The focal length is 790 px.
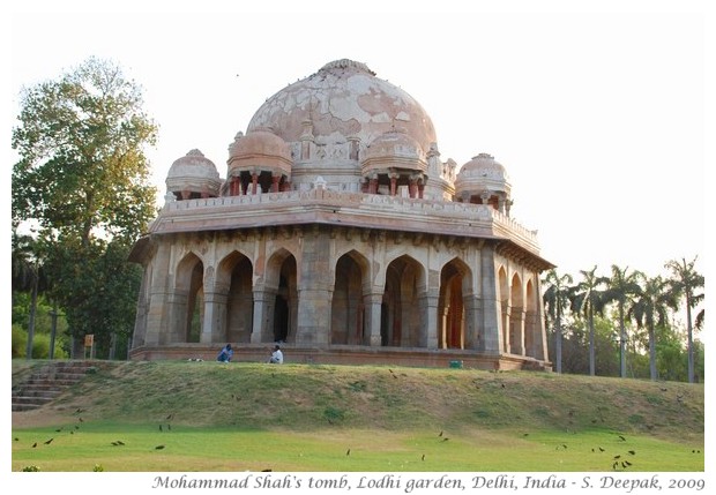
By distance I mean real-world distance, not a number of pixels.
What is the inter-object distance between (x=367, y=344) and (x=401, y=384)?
9.01 meters

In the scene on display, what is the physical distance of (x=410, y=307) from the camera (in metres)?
29.0

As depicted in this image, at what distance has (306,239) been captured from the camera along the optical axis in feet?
84.8

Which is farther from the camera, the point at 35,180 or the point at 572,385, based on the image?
the point at 35,180

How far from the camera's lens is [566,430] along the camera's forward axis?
16.6 meters

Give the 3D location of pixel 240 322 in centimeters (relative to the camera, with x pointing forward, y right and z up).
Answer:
(2928, -433, -277)

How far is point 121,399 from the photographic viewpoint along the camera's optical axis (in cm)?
1747

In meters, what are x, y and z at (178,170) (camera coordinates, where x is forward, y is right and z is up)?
(31.39, -7.11, 3.06)

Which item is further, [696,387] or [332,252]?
[332,252]

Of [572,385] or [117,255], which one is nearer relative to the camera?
[572,385]

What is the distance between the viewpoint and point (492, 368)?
25812 millimetres

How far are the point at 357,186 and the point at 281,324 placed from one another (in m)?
6.16

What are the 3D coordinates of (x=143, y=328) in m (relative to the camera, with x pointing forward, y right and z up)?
(30.77, -8.31, -3.14)

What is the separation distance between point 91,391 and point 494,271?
1425cm

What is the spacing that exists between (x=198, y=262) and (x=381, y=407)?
1387cm

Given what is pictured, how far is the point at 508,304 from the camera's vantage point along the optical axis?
28.9 metres

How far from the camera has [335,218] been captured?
2572 centimetres

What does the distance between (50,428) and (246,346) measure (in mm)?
10419

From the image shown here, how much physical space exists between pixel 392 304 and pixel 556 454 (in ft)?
54.4

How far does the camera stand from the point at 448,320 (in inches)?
1241

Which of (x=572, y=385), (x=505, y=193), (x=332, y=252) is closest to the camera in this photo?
(x=572, y=385)

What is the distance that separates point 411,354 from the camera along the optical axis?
992 inches

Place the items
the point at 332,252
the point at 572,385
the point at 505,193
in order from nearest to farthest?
the point at 572,385 → the point at 332,252 → the point at 505,193
